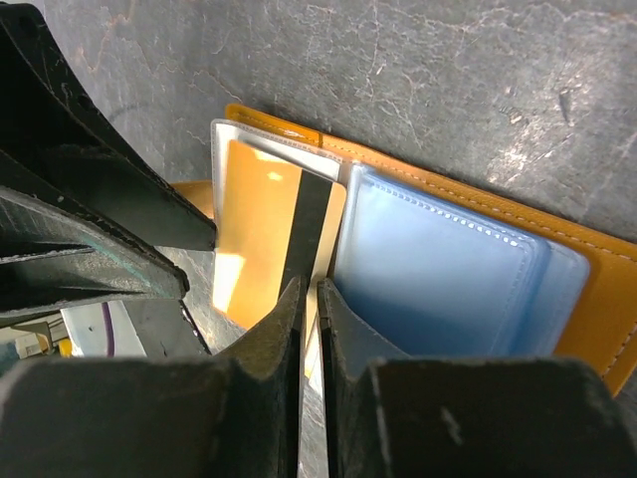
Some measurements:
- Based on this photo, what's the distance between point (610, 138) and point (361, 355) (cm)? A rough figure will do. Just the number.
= 7
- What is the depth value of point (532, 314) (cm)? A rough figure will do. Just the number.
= 9
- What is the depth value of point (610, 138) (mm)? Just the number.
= 79
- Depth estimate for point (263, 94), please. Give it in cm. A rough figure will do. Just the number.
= 16
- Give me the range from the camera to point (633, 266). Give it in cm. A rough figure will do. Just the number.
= 8
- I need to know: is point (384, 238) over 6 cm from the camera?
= yes
